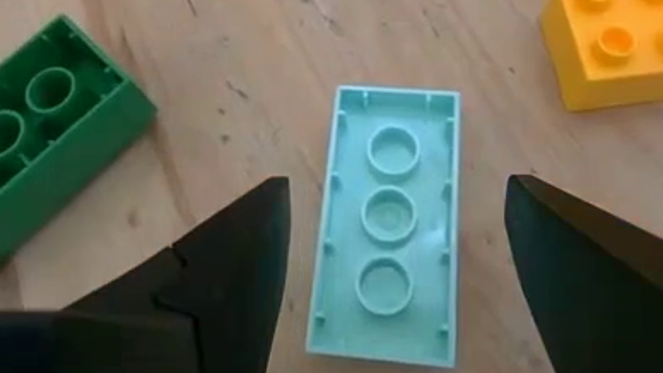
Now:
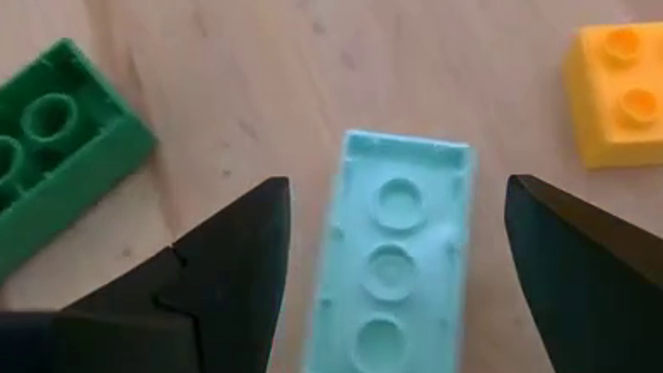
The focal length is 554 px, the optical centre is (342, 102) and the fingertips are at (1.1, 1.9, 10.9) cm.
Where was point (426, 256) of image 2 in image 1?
[422, 198]
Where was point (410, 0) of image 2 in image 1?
out of view
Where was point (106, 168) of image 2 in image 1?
[109, 134]
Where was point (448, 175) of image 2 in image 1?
[439, 121]
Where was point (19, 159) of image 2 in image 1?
[23, 131]
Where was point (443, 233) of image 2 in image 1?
[437, 176]
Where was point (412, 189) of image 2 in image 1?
[405, 136]
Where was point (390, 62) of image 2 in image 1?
[376, 23]
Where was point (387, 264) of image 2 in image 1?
[385, 211]
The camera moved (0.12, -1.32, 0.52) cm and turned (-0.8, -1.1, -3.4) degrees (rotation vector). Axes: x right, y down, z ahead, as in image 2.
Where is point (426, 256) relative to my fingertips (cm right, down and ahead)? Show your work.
In image 1: (422, 198)
Lens distortion: small
With the camera's turn undone = (422, 198) rotated by (0.8, 1.1, 3.4) degrees = (427, 195)
Disparity in y = 195 - 256 = -61 px
Pixels from centre = 195 - 102 = 93 px
Depth = (focal length * move down - pixels from centre * move ahead) / disparity = (554 * (-1.32) - 93 * 0.52) / (-61) = (-731.28 - 48.36) / (-61) = -779.64 / (-61) = 12.8 cm
Right of the camera = (x - centre x) * depth / focal length = (426 - 342) * 12.8 / 554 = 1.9 cm
Down from the camera = (y - centre y) * depth / focal length = (256 - 102) * 12.8 / 554 = 3.6 cm
From the fingertips = (right, down, depth) - fingertips = (1.9, 3.6, 12.8) - (1.1, 1.9, 10.9) = (0.8, 1.7, 1.9) cm
Would the fingertips close on that exact spot? no
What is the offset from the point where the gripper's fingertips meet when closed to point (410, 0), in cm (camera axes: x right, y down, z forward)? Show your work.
In image 1: out of view, so can't triangulate
Estimated depth ≈ 16.9 cm
Right of the camera = (x - centre x) * depth / focal length = (410 - 342) * 16.9 / 554 = 2.1 cm
Down from the camera = (y - centre y) * depth / focal length = (0 - 102) * 16.9 / 554 = -3.1 cm
From the fingertips = (right, down, depth) - fingertips = (2.1, -3.1, 16.9) - (1.1, 1.9, 10.9) = (1.0, -5.0, 6.0) cm
Would the fingertips close on that exact spot? no
